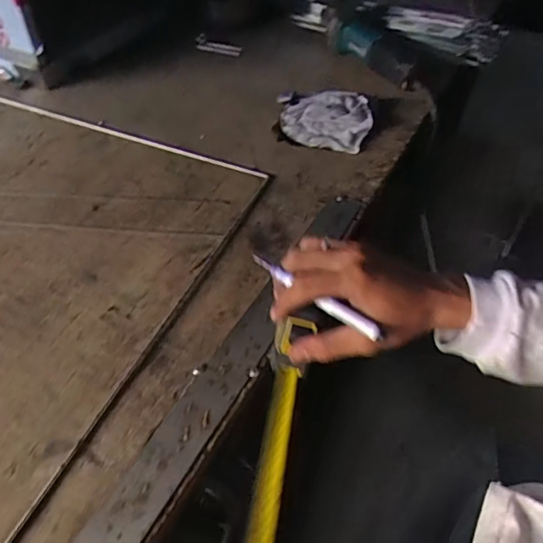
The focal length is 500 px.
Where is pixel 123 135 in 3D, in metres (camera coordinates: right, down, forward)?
(-0.238, -0.220, 0.799)

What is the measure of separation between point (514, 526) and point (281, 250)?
0.39m

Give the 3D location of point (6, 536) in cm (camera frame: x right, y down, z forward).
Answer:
(-21.4, 21.5, 40.1)

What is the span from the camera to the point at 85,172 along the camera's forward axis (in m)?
0.74

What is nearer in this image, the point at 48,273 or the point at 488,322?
the point at 488,322

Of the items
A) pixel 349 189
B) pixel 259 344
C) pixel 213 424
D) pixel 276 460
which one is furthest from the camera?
pixel 349 189

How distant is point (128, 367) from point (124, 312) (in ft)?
0.24

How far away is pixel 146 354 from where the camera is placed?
1.712 ft

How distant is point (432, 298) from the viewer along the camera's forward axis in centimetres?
40.6

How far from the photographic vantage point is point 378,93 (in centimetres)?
99.3

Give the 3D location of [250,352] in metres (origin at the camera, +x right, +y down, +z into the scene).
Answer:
(-0.022, 0.087, 0.529)

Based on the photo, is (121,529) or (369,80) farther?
(369,80)

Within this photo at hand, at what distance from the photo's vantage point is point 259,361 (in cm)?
52.2

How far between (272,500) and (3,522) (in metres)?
0.23

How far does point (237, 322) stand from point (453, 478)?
0.27 metres

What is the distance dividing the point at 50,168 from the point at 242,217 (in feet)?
1.00

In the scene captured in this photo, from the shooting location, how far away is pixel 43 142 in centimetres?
78.3

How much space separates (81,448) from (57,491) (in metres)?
0.04

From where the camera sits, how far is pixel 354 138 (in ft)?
2.70

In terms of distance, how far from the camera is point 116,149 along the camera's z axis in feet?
2.58

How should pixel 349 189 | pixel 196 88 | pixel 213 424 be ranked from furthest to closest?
pixel 196 88
pixel 349 189
pixel 213 424

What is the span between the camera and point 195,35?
3.401ft

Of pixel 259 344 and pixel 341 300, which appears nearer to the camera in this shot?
pixel 341 300
